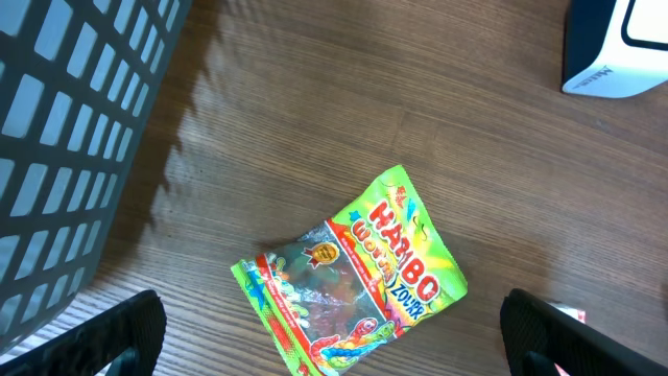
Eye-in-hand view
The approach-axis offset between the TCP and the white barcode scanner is 10 inches.
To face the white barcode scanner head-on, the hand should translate 10 inches right and 2 inches up.
